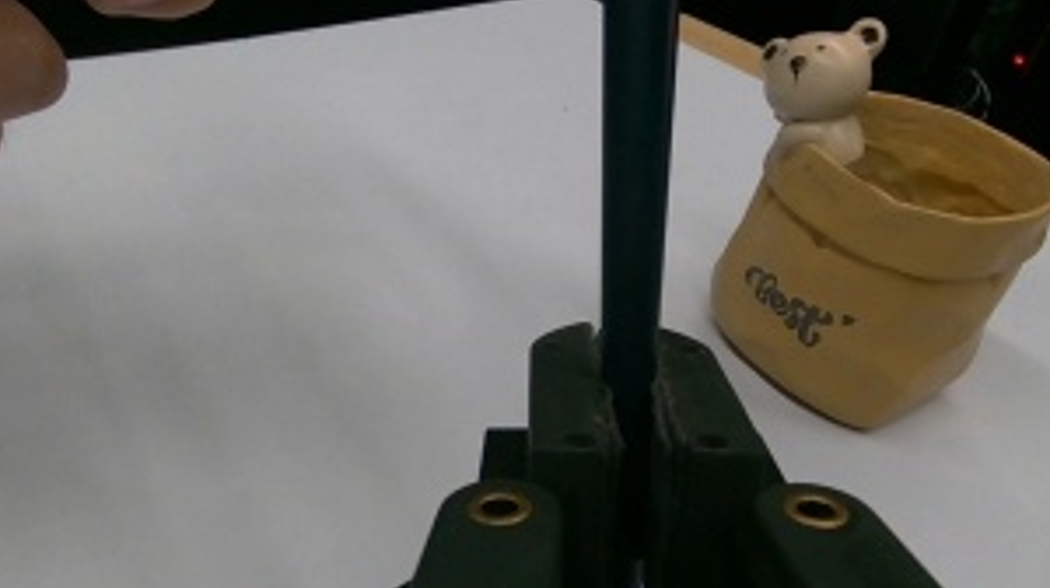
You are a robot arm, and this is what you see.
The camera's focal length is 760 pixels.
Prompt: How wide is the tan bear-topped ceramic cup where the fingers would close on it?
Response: I'd put it at 73 millimetres.

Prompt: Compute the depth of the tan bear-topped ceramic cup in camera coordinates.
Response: 197 millimetres or so.

